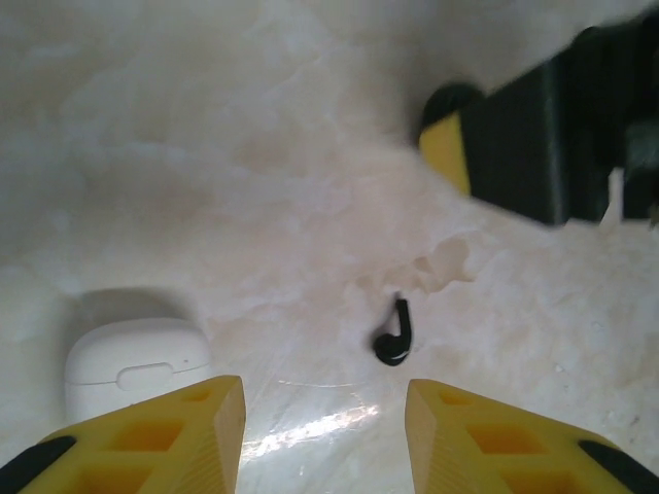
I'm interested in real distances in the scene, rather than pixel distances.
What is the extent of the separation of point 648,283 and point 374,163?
0.28 m

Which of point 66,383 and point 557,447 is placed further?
point 66,383

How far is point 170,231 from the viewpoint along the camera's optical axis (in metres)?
0.15

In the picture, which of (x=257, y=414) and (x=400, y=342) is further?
(x=400, y=342)

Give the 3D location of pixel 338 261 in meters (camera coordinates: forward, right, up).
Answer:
(0.187, 0.007, -0.005)

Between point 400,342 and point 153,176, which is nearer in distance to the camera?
point 153,176

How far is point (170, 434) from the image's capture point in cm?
7.2

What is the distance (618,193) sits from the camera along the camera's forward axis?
0.30 meters

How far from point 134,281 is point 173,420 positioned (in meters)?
0.09

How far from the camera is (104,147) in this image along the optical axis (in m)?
0.14

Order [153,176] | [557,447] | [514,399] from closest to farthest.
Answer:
[557,447] → [153,176] → [514,399]

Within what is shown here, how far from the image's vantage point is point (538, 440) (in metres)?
0.06

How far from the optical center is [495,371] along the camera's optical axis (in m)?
0.24

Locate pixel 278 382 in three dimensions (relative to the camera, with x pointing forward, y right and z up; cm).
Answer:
(17.4, -1.9, -5.7)

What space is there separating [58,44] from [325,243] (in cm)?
12.2

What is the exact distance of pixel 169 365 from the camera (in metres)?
0.14

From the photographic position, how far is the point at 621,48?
11.7cm

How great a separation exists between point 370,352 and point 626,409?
25.8cm

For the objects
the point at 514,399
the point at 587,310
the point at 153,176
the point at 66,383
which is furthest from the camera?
the point at 587,310

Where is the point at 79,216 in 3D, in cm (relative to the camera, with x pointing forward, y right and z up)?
(13.8, -8.3, 1.2)

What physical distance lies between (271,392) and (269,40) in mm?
148

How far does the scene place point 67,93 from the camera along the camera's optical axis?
135 millimetres

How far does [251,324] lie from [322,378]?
0.04 m
